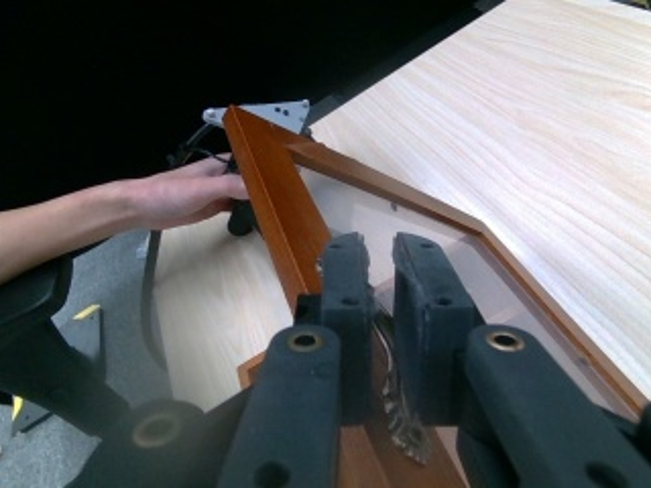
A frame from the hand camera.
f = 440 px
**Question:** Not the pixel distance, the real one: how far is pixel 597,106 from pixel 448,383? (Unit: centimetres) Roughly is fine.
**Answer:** 42 cm

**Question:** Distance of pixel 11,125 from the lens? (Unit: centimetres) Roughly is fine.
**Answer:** 64 cm

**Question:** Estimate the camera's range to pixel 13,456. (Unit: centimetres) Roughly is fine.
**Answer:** 136 cm

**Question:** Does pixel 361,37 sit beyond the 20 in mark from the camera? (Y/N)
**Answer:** Y

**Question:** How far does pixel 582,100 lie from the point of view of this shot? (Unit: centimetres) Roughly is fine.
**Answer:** 41 cm

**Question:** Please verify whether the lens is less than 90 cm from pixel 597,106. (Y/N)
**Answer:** Y

